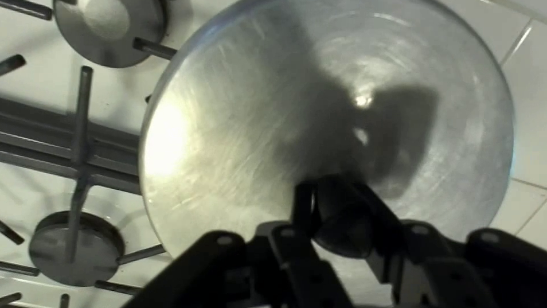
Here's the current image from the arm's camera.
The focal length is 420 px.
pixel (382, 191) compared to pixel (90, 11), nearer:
Pixel (382, 191)
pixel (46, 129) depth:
31.8 centimeters
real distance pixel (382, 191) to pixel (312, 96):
5.0 centimeters
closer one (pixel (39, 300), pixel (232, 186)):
Pixel (232, 186)
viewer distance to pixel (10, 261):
39.2 centimeters
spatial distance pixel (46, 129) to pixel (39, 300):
21.5 centimeters
